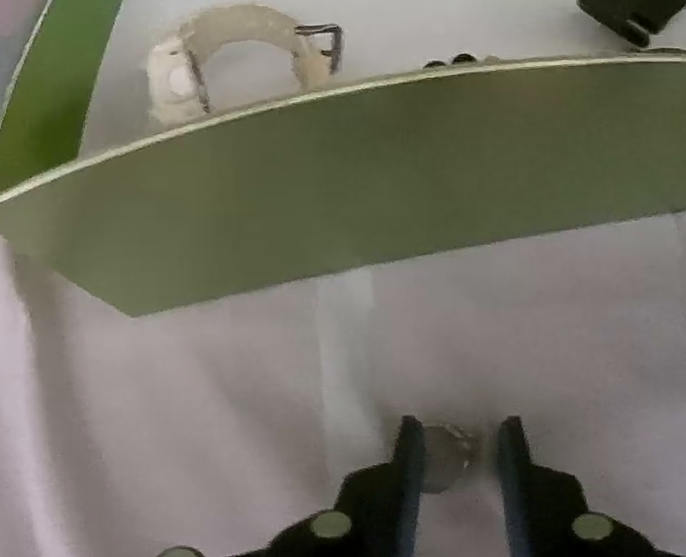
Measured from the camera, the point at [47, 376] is fourteen centimetres away.
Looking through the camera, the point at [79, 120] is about thirteen centimetres away.
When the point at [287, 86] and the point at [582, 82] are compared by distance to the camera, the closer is the point at [582, 82].
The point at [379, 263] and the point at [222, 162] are six centimetres apart.
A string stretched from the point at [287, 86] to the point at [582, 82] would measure twelve centimetres.
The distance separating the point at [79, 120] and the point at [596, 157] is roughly fourteen centimetres.
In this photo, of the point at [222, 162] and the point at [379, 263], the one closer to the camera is the point at [222, 162].
